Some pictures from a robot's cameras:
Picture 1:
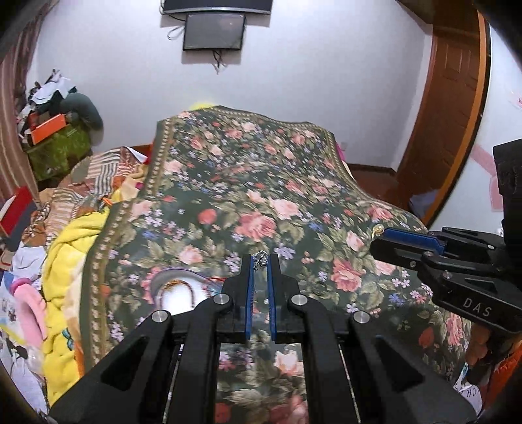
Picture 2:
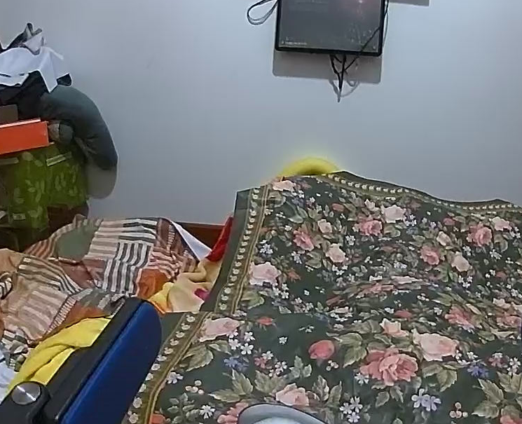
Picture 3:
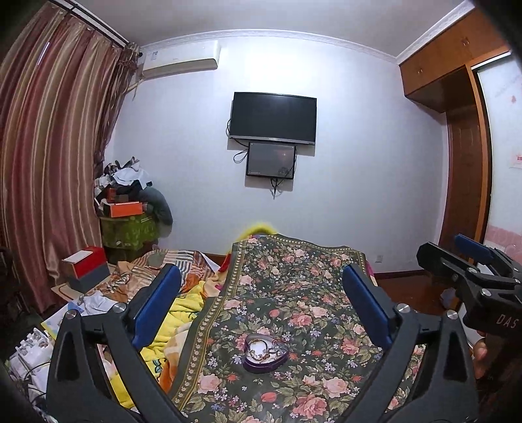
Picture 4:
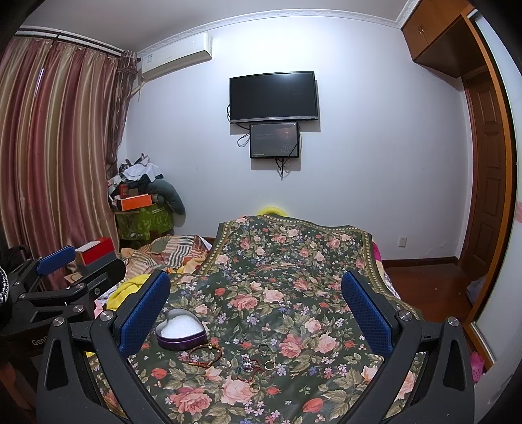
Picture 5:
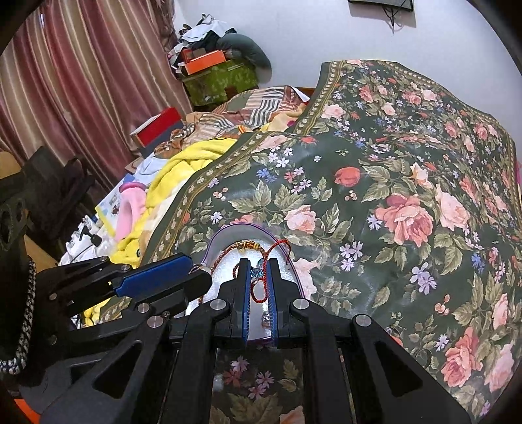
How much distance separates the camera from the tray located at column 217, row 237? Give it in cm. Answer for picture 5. approx. 16.8 cm
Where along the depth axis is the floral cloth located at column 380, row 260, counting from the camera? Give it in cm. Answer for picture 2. approx. 79.6 cm
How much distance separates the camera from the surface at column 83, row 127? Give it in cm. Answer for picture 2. approx. 161.2 cm
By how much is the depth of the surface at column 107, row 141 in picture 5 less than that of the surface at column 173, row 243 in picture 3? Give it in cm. 68.1 cm
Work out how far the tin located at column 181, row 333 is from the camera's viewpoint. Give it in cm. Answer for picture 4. approx. 32.4 cm
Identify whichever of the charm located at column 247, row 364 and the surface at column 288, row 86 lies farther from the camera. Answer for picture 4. the surface at column 288, row 86
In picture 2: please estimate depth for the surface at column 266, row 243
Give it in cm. approx. 79.8 cm
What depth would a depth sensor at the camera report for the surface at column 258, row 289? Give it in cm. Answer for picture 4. approx. 49.1 cm
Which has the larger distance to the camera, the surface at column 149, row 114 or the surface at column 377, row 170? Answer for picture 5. the surface at column 149, row 114
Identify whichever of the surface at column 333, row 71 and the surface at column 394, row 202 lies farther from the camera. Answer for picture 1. the surface at column 394, row 202
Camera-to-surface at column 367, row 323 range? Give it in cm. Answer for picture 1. approx. 5.9 cm
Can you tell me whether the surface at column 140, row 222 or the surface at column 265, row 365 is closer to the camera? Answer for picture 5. the surface at column 265, row 365
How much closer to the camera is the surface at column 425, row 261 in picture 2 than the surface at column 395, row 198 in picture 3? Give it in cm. 91.1 cm
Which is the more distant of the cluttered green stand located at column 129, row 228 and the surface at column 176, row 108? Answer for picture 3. the surface at column 176, row 108
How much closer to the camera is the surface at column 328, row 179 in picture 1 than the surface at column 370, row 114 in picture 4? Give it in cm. 64.0 cm
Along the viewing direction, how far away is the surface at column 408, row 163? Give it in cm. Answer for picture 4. approx. 132.9 cm
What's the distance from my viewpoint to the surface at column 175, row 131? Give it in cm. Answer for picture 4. approx. 177.0 cm
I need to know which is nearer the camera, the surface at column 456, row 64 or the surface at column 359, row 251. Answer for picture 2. the surface at column 359, row 251
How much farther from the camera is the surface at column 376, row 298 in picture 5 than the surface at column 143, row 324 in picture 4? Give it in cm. 6.0 cm
